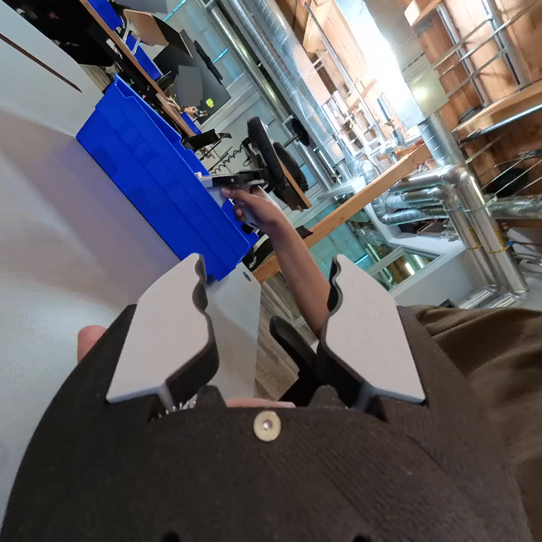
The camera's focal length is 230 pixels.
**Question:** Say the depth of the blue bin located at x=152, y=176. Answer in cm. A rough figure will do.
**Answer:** 32 cm

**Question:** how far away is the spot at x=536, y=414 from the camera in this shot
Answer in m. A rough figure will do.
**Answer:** 0.22 m

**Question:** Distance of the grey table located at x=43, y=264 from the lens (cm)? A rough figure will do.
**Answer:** 16 cm

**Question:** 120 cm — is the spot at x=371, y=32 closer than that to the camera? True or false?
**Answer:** False

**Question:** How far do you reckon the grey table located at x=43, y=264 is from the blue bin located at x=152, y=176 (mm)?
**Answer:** 204 mm

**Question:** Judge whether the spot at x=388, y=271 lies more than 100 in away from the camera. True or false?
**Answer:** True

